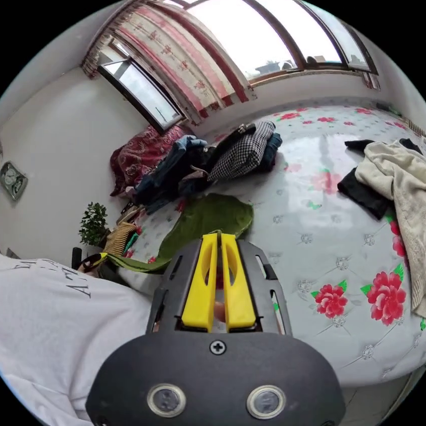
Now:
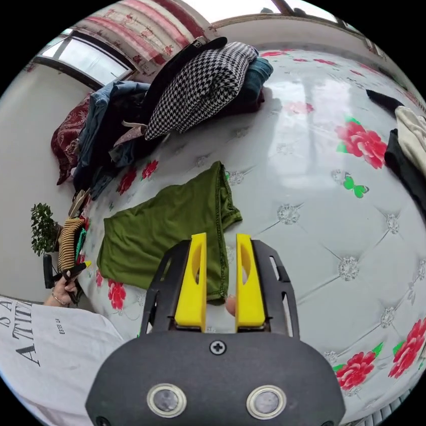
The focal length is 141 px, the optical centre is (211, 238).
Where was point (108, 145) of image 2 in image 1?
[178, 178]
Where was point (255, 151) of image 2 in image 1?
[266, 194]
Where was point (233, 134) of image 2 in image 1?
[256, 185]
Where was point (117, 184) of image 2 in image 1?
[175, 205]
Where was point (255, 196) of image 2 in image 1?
[263, 213]
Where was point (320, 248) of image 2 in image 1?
[292, 231]
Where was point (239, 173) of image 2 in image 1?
[257, 204]
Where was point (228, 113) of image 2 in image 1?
[254, 172]
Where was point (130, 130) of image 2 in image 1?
[195, 172]
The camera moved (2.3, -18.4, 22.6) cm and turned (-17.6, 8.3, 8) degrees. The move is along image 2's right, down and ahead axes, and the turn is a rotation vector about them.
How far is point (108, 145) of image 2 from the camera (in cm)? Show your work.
Same point in image 1: (178, 178)
Lens distortion: too large to triangulate
Depth by eye: about 37.2 cm
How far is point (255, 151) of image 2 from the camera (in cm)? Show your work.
Same point in image 1: (266, 194)
Lens distortion: too large to triangulate
Depth by eye: about 24.2 cm
